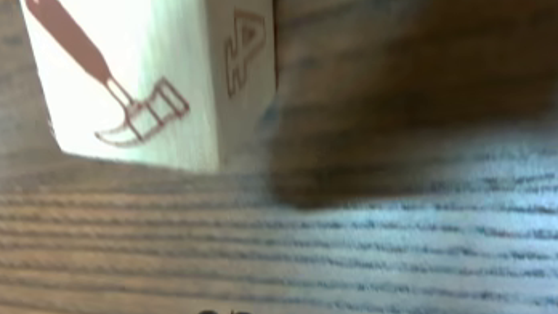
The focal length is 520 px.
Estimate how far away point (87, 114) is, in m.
0.080
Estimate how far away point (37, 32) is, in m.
0.076
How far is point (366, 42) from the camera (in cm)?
8.9
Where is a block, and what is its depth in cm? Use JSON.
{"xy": [151, 26], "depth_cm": 6.9}
